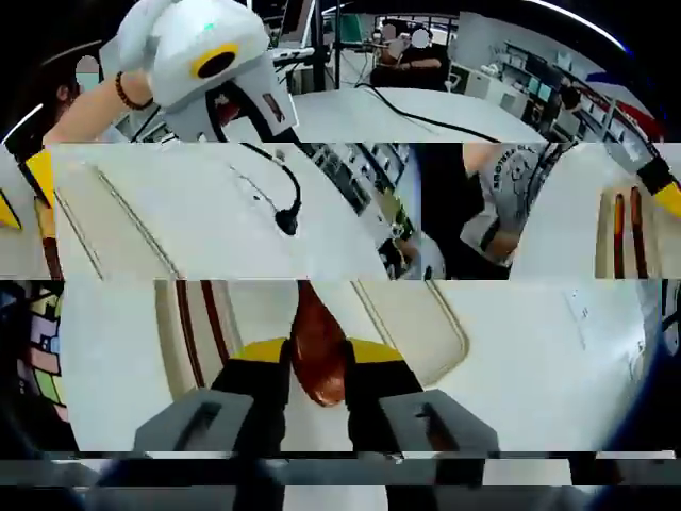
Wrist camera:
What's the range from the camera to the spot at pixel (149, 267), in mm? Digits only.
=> 170
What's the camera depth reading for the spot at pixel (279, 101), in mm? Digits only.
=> 131
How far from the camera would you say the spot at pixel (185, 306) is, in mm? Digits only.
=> 149
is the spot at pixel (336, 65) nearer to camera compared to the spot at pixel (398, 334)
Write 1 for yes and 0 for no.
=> 0
